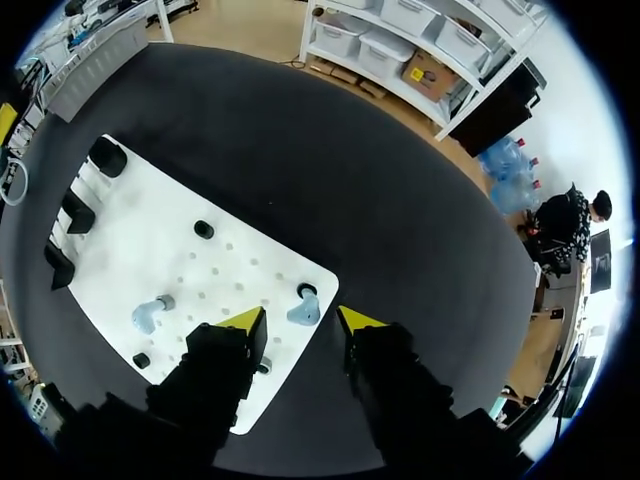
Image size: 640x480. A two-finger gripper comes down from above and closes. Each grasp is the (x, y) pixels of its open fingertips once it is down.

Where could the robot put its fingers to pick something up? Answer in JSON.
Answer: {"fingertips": [[263, 293], [335, 322]]}

